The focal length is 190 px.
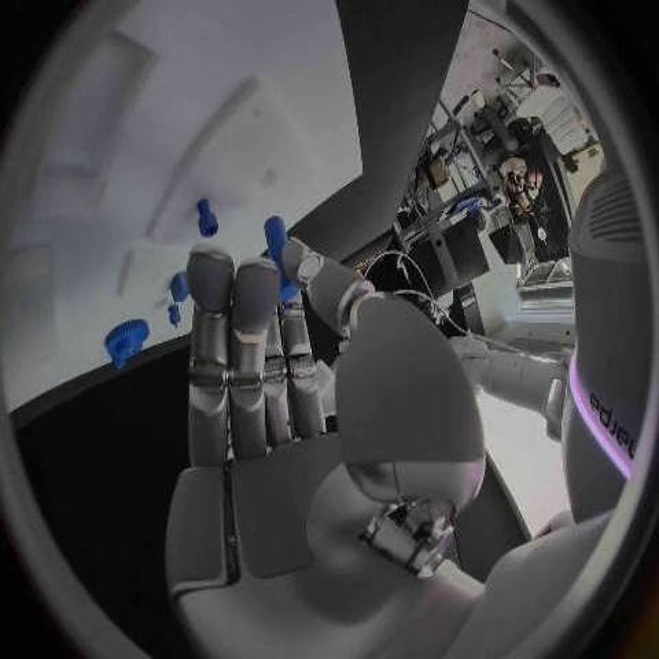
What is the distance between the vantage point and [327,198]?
0.699 feet

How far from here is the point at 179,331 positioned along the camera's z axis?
0.278 metres

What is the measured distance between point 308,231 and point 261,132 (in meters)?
0.193

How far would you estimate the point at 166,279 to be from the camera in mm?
142

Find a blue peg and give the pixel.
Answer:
(275, 247)

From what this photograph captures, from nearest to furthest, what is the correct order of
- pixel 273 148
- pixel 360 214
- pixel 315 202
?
pixel 273 148
pixel 315 202
pixel 360 214

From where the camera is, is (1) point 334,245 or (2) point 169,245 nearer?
(2) point 169,245

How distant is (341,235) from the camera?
0.376 meters

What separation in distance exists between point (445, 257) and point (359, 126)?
3.560 ft

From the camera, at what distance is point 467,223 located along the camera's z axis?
824mm

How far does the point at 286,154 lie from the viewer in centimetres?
11.3

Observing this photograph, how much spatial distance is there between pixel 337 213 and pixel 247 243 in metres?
0.147

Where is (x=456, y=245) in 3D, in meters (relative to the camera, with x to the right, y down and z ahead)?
(0.788, -0.402, 0.889)

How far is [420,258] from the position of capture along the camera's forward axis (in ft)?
3.448

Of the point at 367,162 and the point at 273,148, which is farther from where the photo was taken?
the point at 367,162

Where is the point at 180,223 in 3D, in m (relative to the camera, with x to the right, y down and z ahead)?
(-0.108, -0.064, 0.104)

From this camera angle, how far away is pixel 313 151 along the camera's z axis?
0.126 meters

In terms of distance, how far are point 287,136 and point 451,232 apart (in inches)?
46.55
